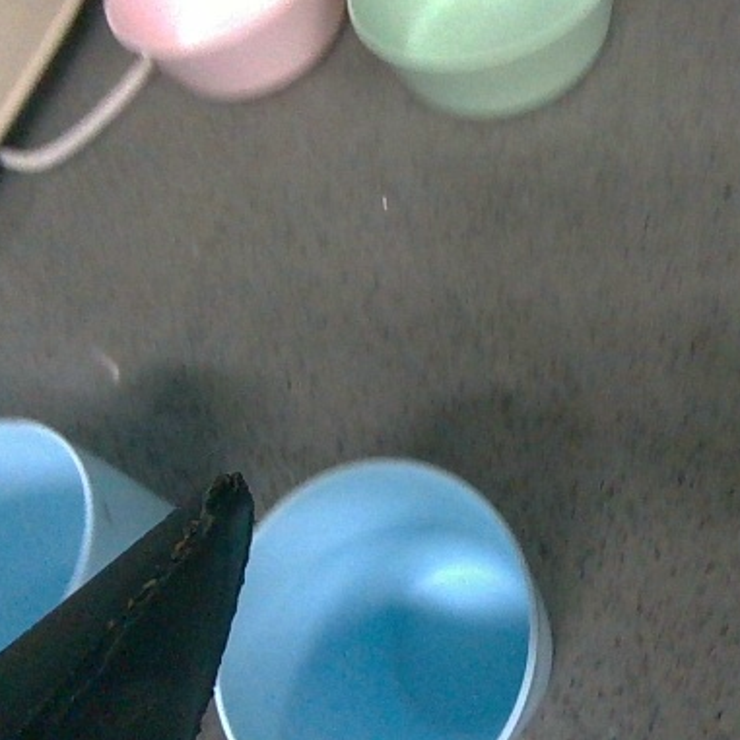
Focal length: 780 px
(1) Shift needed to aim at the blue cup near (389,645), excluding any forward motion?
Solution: Adjust 3.6 cm left and 13.9 cm down.
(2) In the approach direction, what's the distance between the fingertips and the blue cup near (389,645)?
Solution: It's 8.0 cm.
